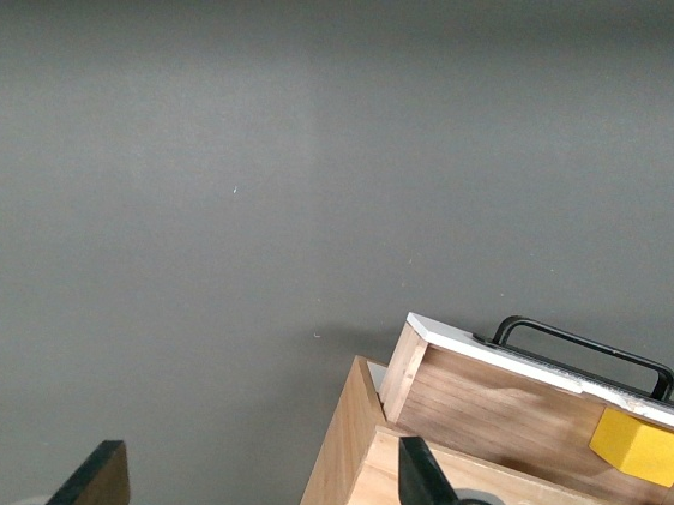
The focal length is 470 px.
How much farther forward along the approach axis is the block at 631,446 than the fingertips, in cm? About 25.5cm.
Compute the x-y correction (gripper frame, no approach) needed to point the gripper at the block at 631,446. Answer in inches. Right 12.7in, then down 4.1in.
